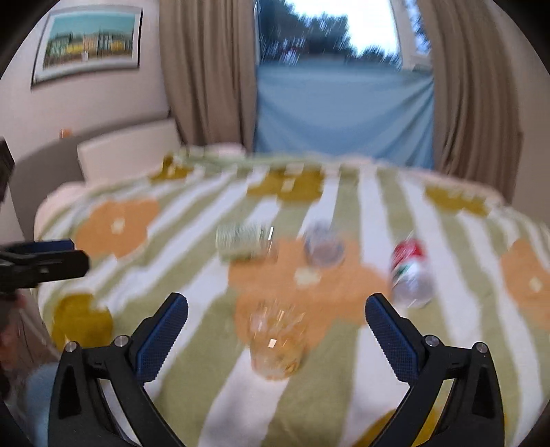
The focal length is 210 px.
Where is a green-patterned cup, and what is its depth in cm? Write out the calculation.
Pixel: (244, 242)
Opposite edges: (215, 240), (271, 244)
Size in the image = sqrt((271 - 215)^2 + (244 - 240)^2) = 56 px
Physical size ≈ 10.1 cm
Distance = focal length * physical size / size in the image = 210 * 10.1 / 56 = 37.9 cm
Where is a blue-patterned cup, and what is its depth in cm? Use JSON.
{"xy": [324, 246], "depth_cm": 34.0}
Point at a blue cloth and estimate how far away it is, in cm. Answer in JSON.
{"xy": [344, 109], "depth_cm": 97.4}
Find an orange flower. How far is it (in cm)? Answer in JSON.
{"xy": [309, 285], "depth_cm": 32.1}
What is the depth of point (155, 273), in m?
0.360
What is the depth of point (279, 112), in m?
1.076
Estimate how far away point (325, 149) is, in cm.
112.4
